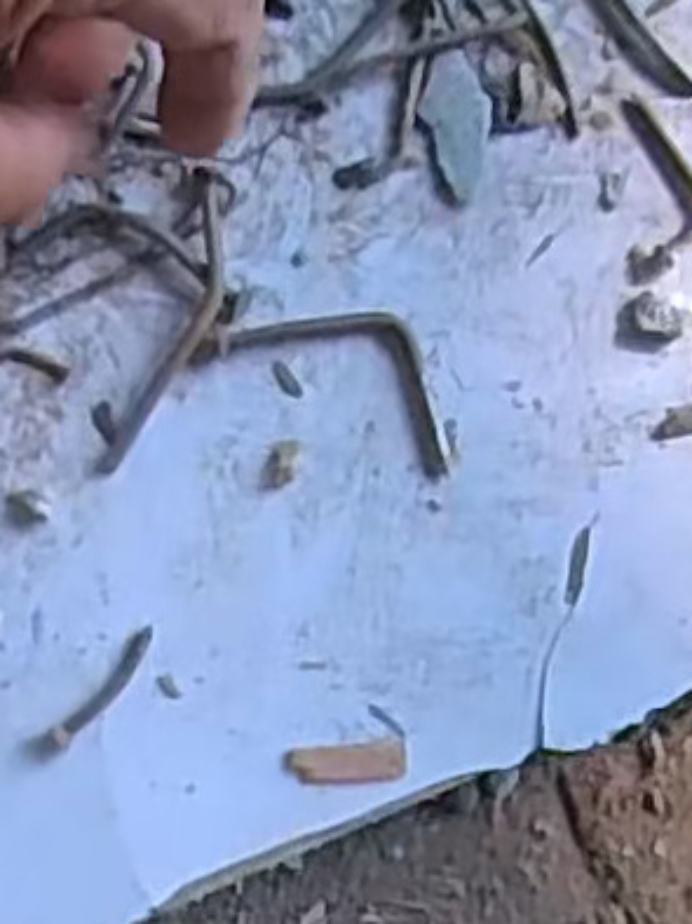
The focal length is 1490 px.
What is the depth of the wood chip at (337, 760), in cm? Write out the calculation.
Edge pixels: (288, 771), (407, 755)
Real span ~ 2.5 cm
Apparent span = sqrt((407 - 288)**2 + (771 - 755)**2) = 120 px
Depth = focal length * real span / apparent span = 1490 * 2.5 / 120 = 31.0 cm
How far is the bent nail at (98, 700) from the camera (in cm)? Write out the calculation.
Edge pixels: (154, 631), (33, 757)
Real span ~ 3.7 cm
Apparent span = sqrt((154 - 33)**2 + (757 - 631)**2) = 175 px
Depth = focal length * real span / apparent span = 1490 * 3.7 / 175 = 31.5 cm
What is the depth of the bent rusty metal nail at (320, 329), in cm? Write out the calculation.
Edge pixels: (214, 333), (449, 467)
Real span ~ 5.9 cm
Apparent span = sqrt((449 - 214)**2 + (467 - 333)**2) = 271 px
Depth = focal length * real span / apparent span = 1490 * 5.9 / 271 = 32.4 cm
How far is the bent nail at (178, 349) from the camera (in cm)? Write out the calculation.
Edge pixels: (209, 166), (109, 474)
Real span ~ 7.0 cm
Apparent span = sqrt((209 - 109)**2 + (474 - 166)**2) = 324 px
Depth = focal length * real span / apparent span = 1490 * 7.0 / 324 = 32.2 cm
